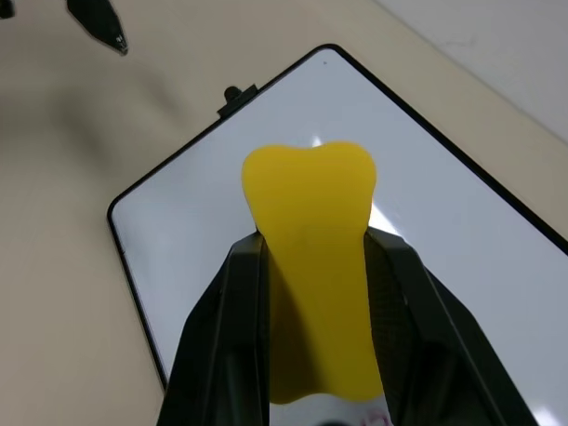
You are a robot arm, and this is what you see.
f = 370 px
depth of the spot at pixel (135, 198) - 257 millimeters
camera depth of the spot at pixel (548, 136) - 207 millimeters
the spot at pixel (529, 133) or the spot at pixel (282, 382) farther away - the spot at pixel (529, 133)
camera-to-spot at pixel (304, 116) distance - 228 millimeters
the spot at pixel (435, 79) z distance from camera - 241 millimeters
